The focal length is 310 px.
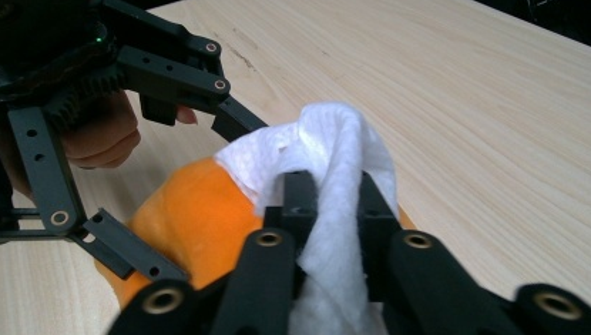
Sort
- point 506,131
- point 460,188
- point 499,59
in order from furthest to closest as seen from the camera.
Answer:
point 499,59
point 506,131
point 460,188

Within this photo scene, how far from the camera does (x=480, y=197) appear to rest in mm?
226

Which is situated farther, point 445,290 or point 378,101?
point 378,101

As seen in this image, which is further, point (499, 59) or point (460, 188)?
point (499, 59)

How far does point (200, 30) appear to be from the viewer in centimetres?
38.1

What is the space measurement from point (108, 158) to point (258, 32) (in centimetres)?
27.2

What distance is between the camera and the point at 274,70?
0.327m

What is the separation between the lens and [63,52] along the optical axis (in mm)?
123

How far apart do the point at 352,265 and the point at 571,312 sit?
0.130ft

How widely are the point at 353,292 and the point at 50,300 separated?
0.197 m

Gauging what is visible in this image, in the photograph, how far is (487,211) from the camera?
218 mm

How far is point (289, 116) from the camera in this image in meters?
0.281

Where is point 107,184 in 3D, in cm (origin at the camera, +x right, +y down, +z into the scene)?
(-14.4, 1.3, 23.4)

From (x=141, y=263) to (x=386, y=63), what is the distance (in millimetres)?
317

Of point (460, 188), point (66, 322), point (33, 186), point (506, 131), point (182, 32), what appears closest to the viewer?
point (33, 186)

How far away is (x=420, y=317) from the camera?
0.163 ft

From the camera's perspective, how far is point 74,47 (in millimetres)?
125

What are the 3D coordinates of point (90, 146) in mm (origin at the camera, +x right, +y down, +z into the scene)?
(-102, -11, 152)

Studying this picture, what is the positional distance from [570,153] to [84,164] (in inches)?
13.73

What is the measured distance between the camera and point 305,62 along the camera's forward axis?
33.7 cm

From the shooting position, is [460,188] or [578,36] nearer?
[460,188]

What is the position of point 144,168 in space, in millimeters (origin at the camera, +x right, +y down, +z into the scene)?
(-120, 1, 244)

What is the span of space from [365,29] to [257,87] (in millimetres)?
172
